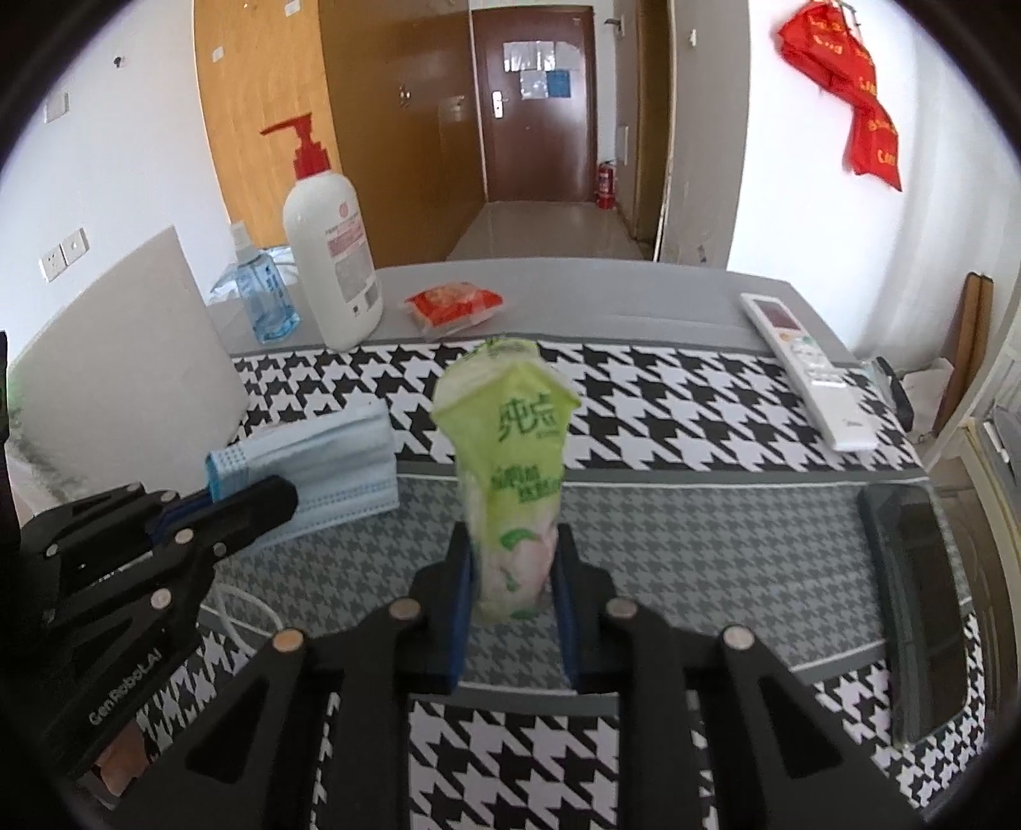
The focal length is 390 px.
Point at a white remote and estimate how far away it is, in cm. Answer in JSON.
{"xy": [804, 371], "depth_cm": 22.3}
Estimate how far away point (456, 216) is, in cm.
238.4
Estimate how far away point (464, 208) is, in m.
2.589
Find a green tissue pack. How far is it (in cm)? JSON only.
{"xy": [511, 460], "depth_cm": 9.6}
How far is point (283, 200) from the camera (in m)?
1.074
